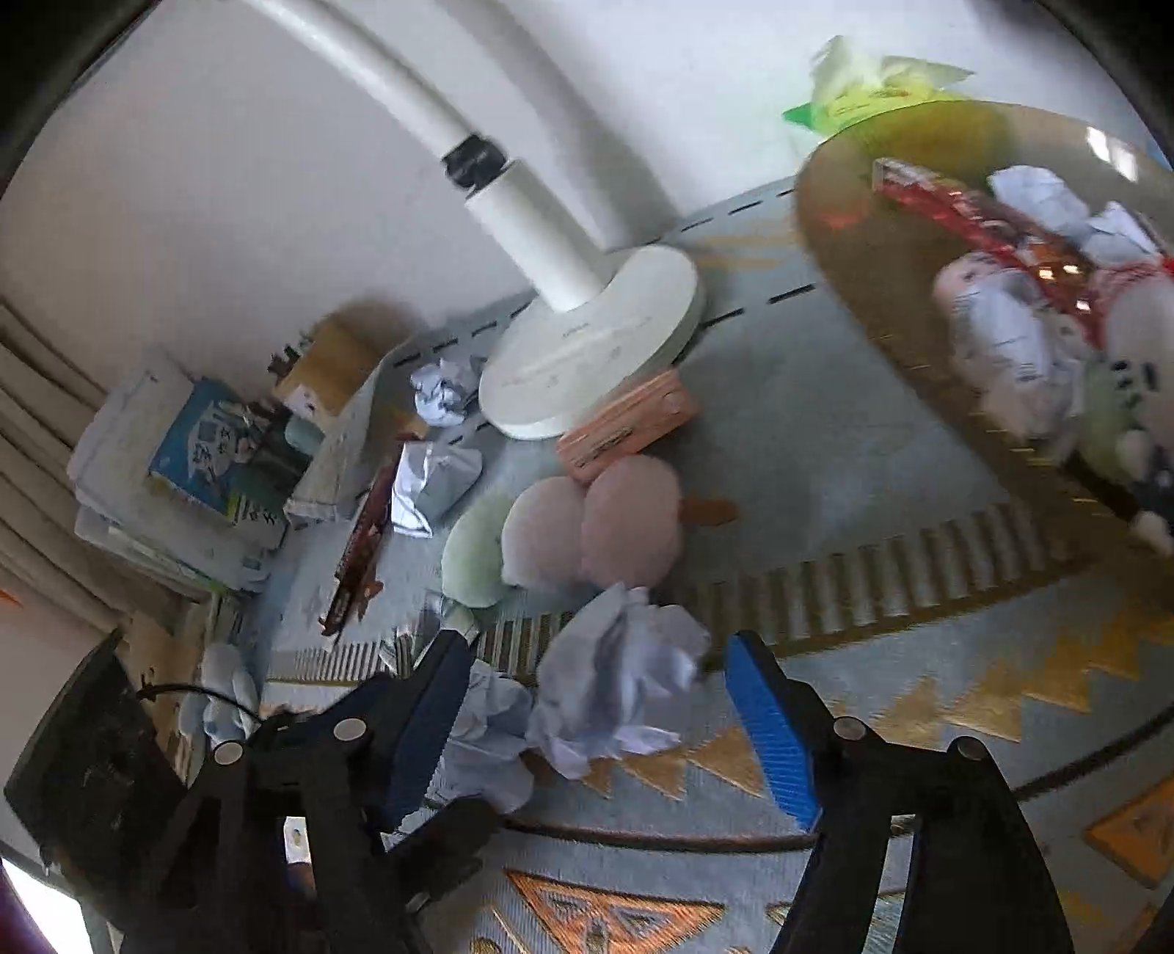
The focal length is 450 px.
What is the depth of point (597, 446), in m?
0.17
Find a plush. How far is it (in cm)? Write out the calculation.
Pixel: (544, 525)
Edges: (539, 589), (545, 479)
Apparent size = sqrt((545 - 539)^2 + (589 - 479)^2) = 110 px
Physical size ≈ 4.4 cm
Depth = focal length * physical size / apparent size = 450 * 4.4 / 110 = 18.0 cm
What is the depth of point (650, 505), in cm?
15.1
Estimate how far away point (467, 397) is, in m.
0.29
